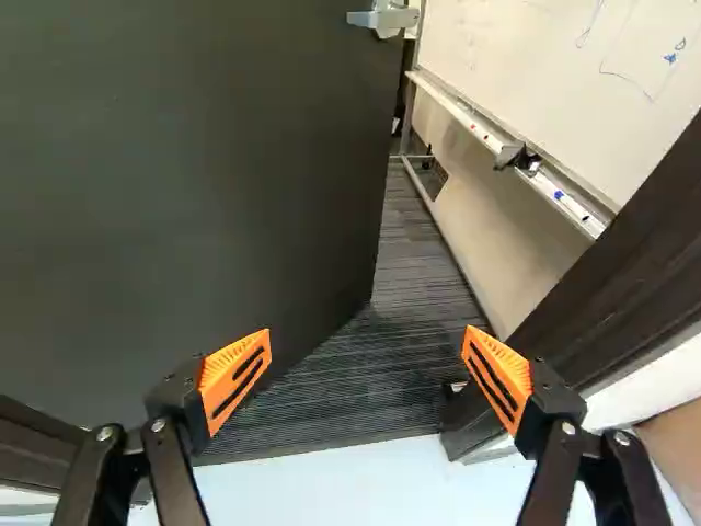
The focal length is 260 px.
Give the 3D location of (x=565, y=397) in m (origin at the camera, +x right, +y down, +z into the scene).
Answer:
(0.092, 0.055, 0.113)

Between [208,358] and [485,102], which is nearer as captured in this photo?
[208,358]

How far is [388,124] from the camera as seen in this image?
68.3 centimetres

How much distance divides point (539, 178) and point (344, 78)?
62.4cm

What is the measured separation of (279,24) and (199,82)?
0.15 m

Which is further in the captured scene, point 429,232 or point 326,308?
point 429,232

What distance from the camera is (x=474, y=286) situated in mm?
1237

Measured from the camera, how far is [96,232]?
1.206ft

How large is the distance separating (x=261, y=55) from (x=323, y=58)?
0.410 feet

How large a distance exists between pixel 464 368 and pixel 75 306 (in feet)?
3.63

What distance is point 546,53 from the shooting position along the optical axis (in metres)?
0.73

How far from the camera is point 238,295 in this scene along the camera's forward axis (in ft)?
2.04

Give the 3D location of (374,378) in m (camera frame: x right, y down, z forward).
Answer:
(0.057, 0.396, 0.982)

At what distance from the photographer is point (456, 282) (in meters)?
1.33

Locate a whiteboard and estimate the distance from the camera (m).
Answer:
(538, 66), 0.767 m

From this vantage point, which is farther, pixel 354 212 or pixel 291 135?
pixel 354 212

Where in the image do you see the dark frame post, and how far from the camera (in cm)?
[615,258], 30.2 cm

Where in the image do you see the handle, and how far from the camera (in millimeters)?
(382,19), 445 millimeters

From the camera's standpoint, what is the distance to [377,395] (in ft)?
3.09

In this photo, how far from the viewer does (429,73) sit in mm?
1532
